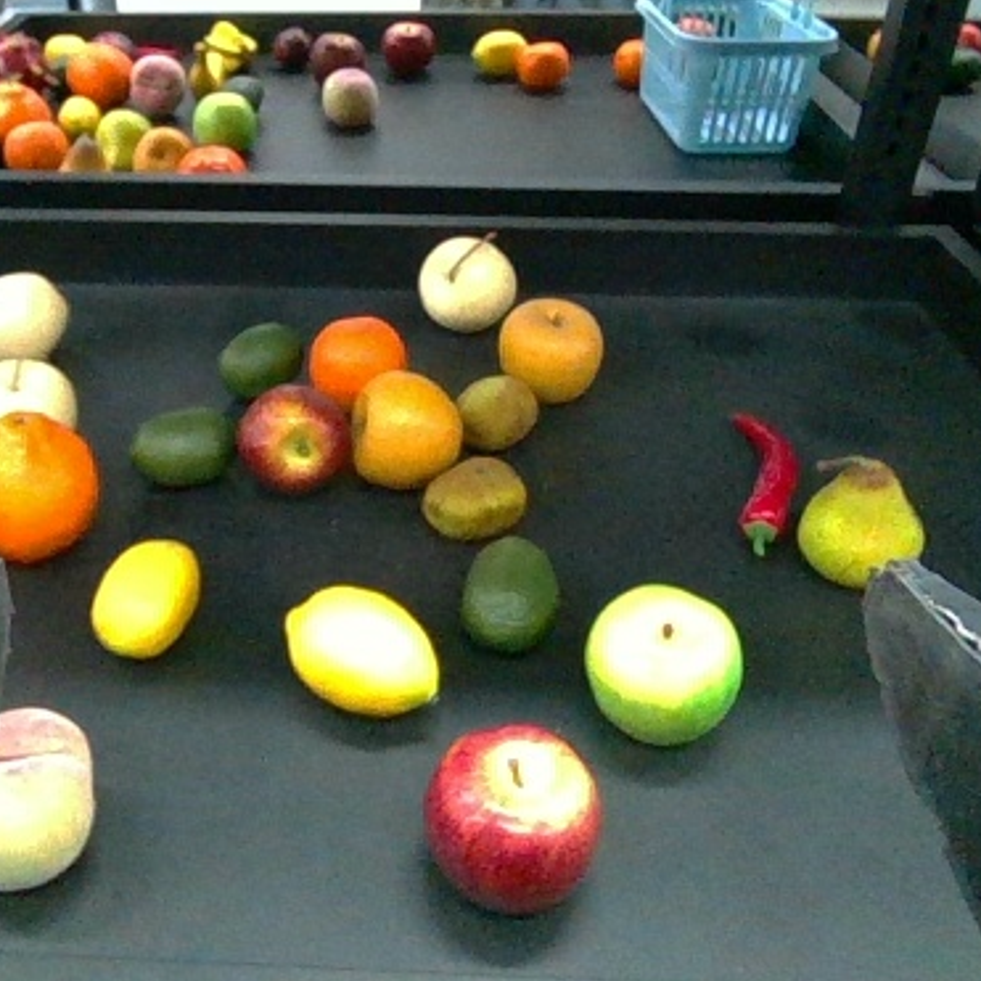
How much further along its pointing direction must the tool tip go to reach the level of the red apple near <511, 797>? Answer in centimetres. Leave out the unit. 24.8
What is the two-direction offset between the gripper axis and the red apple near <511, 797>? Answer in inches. 2.7 to the right; 13.9 down
